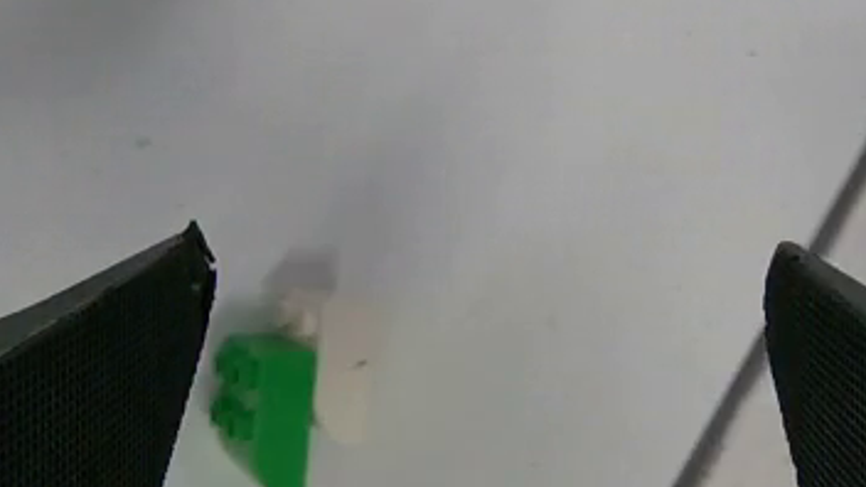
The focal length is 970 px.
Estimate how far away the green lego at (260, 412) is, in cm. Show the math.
Physical size ≈ 4.4 cm
Opposite edges: (255, 475), (268, 333)
Apparent size = √((268 - 255)² + (475 - 333)²) = 143 px
Depth = focal length × physical size / apparent size = 970 × 4.4 / 143 = 29.8 cm
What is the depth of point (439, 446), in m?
0.367
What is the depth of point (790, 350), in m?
0.134
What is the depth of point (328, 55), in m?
0.337
